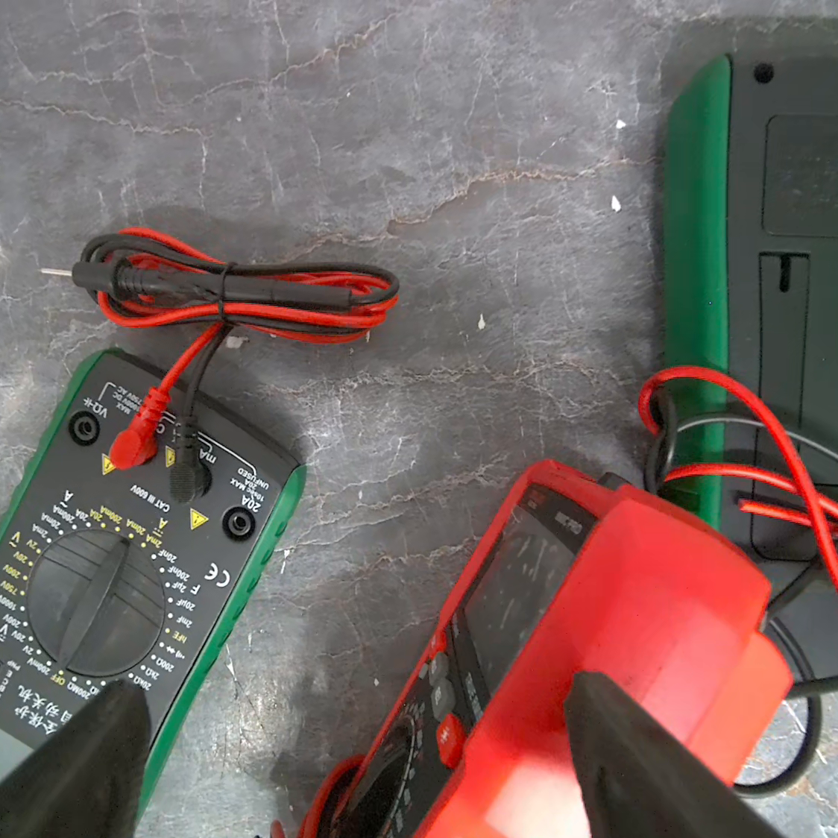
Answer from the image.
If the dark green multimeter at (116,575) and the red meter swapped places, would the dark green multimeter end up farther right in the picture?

Yes.

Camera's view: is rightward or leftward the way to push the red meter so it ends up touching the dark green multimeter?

Leftward.

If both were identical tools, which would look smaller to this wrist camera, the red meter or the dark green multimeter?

The dark green multimeter.

